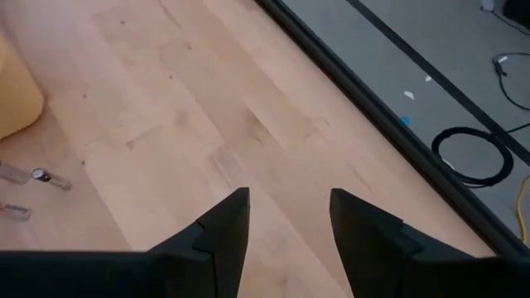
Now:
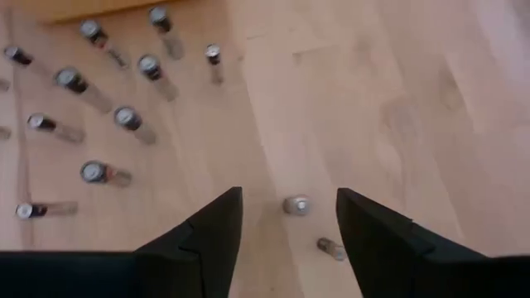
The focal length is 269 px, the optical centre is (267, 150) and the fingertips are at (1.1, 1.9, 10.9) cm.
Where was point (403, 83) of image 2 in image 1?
[220, 134]
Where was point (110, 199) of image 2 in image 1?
out of view
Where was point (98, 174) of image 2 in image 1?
out of view
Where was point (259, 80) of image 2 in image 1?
[102, 174]
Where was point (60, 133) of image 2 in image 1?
out of view
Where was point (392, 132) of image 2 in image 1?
[222, 174]
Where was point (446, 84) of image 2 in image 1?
[252, 124]
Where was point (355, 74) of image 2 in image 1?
[181, 140]
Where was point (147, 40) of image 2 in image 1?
out of view
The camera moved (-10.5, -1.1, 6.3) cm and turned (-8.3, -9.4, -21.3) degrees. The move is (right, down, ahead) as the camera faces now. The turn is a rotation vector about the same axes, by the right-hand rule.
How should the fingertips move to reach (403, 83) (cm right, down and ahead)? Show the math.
In image 1: (220, 134)
Lens distortion: small
Without the rotation = (220, 134) rotated by (8.3, 9.4, 21.3) degrees = (279, 87)
Shift in x = 279 − 403 = -124 px
Pixels from centre = 279 − 267 = 12 px
Depth = (focal length × move right − pixels from centre × move ahead) ÷ shift = (269 × (-10.5) − 12 × 6.3) ÷ (-124) = (-2824.5 − 75.6) ÷ (-124) = -2900.1 ÷ (-124) = 23.4 cm
Right of the camera ≈ 12.0 cm
Down from the camera ≈ -5.9 cm
From the fingertips = (right, down, depth) − fingertips = (12.0, -5.9, 23.4) − (1.1, 1.9, 10.9) = (10.9, -7.8, 12.5) cm
Would the fingertips close on that exact spot? no
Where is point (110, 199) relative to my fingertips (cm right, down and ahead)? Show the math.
In image 1: out of view, so can't triangulate
Estimated depth ≈ 20.2 cm
Right of the camera = (x − centre x) × depth ÷ focal length = (110 − 267) × 20.2 ÷ 269 = -11.8 cm
Down from the camera = (y − centre y) × depth ÷ focal length = (199 − 150) × 20.2 ÷ 269 = 3.7 cm
From the fingertips = (right, down, depth) − fingertips = (-11.8, 3.7, 20.2) − (1.1, 1.9, 10.9) = (-12.9, 1.8, 9.3) cm
Would the fingertips close on that exact spot? no
